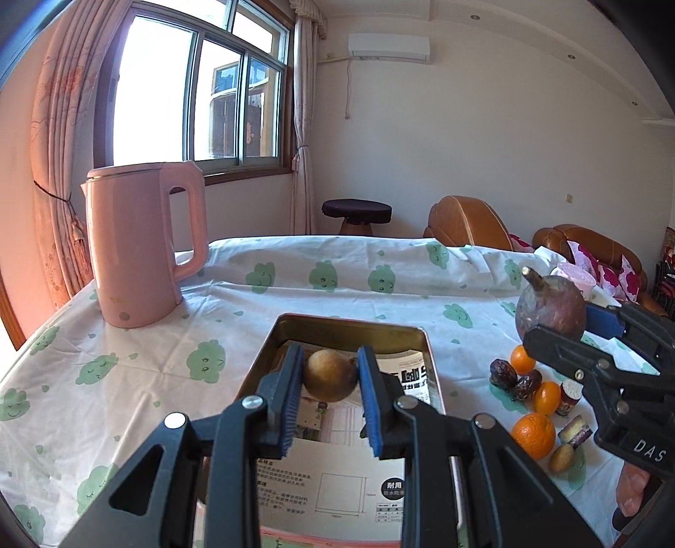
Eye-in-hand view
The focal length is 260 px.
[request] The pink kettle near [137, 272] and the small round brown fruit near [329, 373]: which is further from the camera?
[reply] the pink kettle
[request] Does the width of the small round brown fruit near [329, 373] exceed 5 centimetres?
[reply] no
